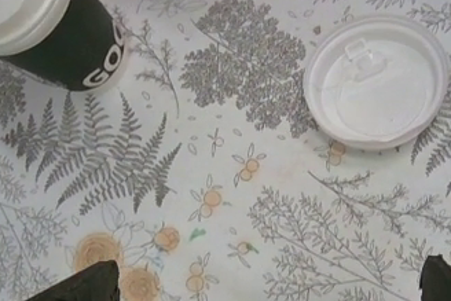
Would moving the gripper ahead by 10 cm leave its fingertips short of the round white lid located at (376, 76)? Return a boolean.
True
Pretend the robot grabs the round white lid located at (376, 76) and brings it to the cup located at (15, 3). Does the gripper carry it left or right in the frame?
left
